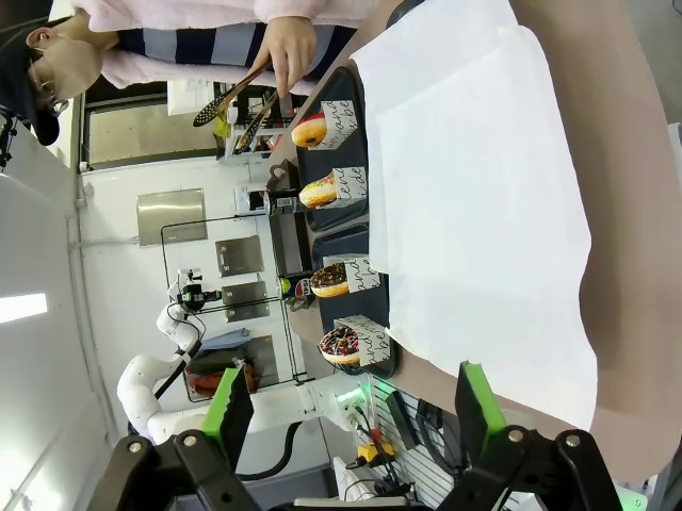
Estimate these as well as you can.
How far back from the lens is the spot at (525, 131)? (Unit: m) 0.290 m
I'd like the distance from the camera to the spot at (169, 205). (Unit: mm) 3016 mm
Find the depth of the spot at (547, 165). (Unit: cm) 27.7 cm
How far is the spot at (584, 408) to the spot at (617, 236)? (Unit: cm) 14.7 cm
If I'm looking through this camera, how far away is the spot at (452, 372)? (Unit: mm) 458 mm
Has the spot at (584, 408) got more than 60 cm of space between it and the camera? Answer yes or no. No
